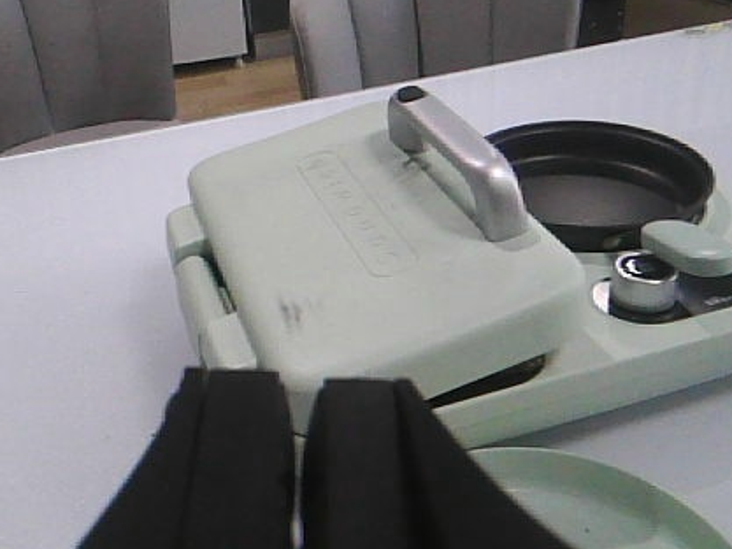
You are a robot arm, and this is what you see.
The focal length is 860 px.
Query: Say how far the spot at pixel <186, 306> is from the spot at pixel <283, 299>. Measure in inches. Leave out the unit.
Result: 3.3
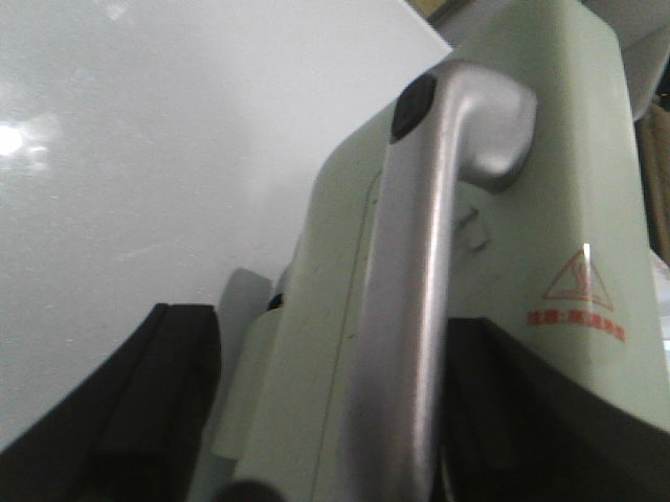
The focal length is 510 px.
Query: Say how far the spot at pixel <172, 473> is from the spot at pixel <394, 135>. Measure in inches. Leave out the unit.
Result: 2.9
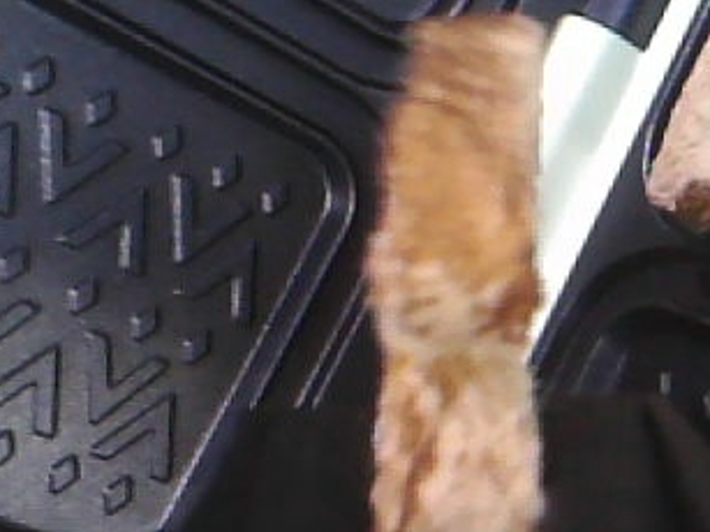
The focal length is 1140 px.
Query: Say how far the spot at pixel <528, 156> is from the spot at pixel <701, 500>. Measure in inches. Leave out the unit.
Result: 1.3
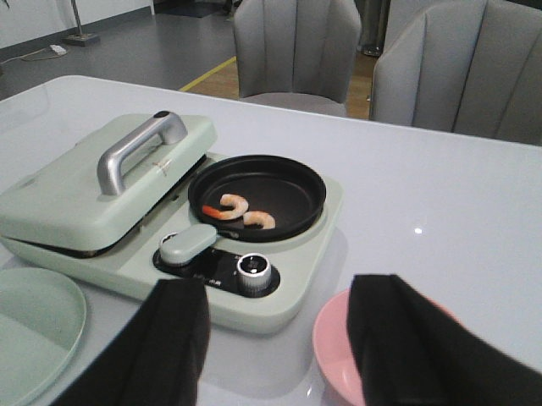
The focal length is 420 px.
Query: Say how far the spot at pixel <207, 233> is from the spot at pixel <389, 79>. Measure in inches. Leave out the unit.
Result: 36.4
